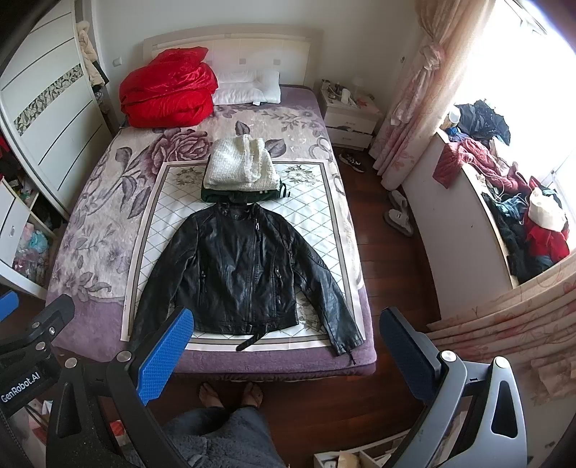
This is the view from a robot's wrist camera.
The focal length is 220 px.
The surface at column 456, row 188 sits 37.8 inches from the camera.
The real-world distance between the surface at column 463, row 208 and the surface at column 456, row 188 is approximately 5.0 inches.
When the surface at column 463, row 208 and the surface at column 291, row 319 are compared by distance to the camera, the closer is the surface at column 291, row 319.
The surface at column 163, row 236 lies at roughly 30.8 inches from the camera.
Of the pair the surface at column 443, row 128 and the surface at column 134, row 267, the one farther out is the surface at column 443, row 128.
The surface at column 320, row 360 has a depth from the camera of 25.0 inches.
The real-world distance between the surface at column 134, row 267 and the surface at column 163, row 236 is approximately 6.8 inches.
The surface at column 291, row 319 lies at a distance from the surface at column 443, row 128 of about 58.6 inches.
